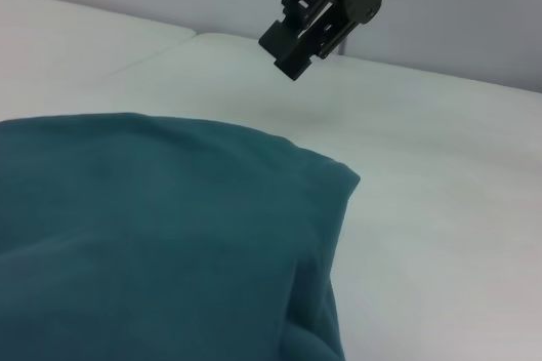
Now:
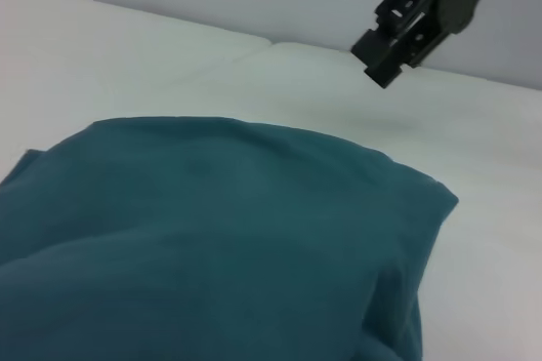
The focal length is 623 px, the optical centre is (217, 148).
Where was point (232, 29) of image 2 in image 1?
[153, 20]
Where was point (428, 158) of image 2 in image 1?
[342, 148]
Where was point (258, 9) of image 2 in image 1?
out of view
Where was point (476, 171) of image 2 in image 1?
[387, 160]
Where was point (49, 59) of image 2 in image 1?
out of view
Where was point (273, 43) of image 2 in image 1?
[196, 34]
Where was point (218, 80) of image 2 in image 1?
[136, 74]
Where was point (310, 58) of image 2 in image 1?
[232, 49]
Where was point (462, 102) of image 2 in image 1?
[378, 90]
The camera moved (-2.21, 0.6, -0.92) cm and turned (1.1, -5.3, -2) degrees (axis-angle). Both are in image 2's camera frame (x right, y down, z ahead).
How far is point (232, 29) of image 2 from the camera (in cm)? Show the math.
Match in image 1: (153, 20)
Lens distortion: small
Corrected for the turn = (153, 20) rotated by (-1.1, 5.3, 2) degrees = (215, 32)
Shift in x = 215 − 232 = -17 px
Pixels from centre = 215 − 217 = -2 px
Depth = (focal length × move right − pixels from centre × move ahead) / shift = (623 × (-2.21) − (-2) × (-0.92)) / (-17) = (-1376.83 − 1.84) / (-17) = -1378.67 / (-17) = 81.1 cm
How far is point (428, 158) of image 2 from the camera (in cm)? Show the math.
Match in image 1: (342, 148)
Lens distortion: small
Corrected for the turn = (342, 148) rotated by (-1.1, 5.3, 2) degrees = (403, 166)
Shift in x = 403 − 428 = -25 px
Pixels from centre = 403 − 217 = 186 px
Depth = (focal length × move right − pixels from centre × move ahead) / shift = (623 × (-2.21) − 186 × (-0.92)) / (-25) = (-1376.83 − (-171.12)) / (-25) = -1205.71 / (-25) = 48.2 cm
